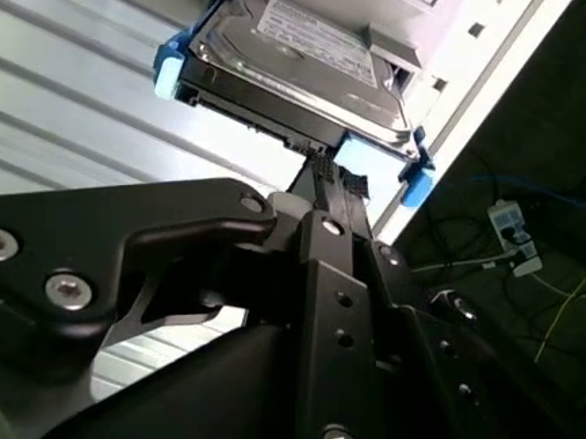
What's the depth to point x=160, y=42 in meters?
0.349
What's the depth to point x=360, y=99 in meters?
0.227
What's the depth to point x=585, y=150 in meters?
1.240
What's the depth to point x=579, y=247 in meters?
1.363
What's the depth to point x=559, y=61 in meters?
1.141
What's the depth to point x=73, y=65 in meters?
0.360
